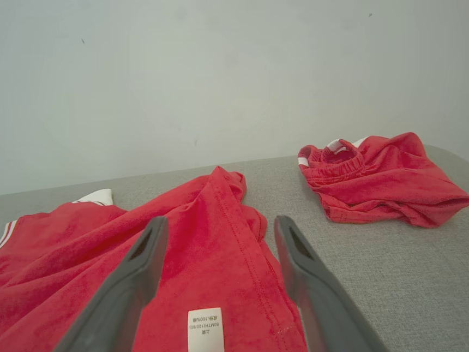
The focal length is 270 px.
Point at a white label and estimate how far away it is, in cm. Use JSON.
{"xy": [205, 323], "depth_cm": 18.6}
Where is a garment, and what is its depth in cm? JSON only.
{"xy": [377, 182], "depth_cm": 26.3}
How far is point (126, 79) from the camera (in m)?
0.50
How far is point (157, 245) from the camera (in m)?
0.09
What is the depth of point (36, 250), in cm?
28.1
